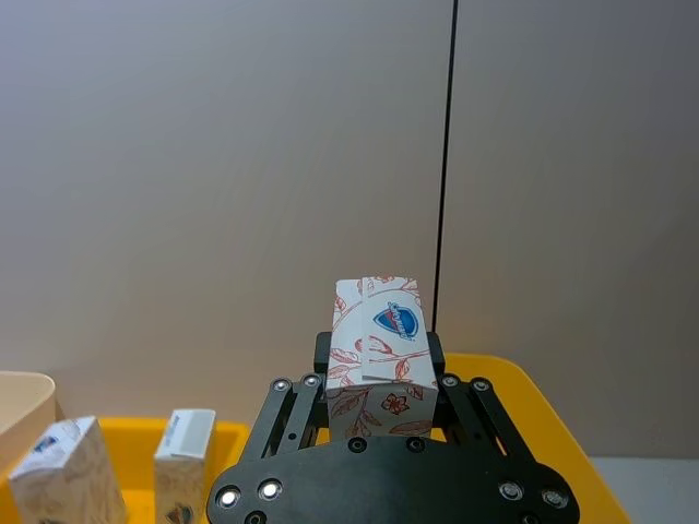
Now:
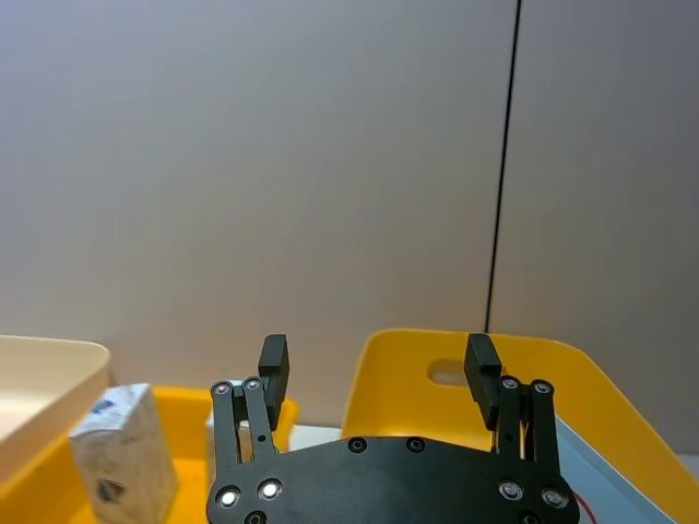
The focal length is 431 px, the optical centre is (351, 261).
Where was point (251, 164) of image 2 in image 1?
[200, 195]
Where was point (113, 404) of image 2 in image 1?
[56, 440]
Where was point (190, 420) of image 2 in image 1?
[140, 451]
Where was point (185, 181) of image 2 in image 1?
[133, 212]
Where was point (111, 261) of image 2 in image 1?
[58, 291]
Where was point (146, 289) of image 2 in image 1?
[95, 319]
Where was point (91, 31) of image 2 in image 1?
[34, 63]
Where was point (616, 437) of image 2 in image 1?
[544, 447]
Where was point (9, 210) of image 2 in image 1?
out of view
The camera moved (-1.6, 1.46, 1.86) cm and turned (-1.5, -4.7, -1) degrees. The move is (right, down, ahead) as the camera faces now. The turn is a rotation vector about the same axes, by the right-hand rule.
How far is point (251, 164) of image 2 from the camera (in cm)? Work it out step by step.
Same point in image 1: (200, 195)
Lens distortion: small
Without the rotation = (200, 195) rotated by (1.5, 4.7, 1) degrees = (239, 183)
Shift in y = 183 - 164 = 19 px
Pixels from centre = 183 - 261 = -78 px
Depth = (focal length * move down - pixels from centre * move ahead) / shift = (431 * 1.46 - (-78) * 1.86) / 19 = (629.26 - (-145.08)) / 19 = 774.34 / 19 = 40.8 cm
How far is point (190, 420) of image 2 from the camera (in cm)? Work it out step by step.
Same point in image 1: (140, 451)
Lens distortion: small
Without the rotation = (140, 451) rotated by (1.5, 4.7, 1) degrees = (181, 428)
Shift in x = 181 - 190 = -9 px, too small to triangulate
Depth by eye: about 39.7 cm
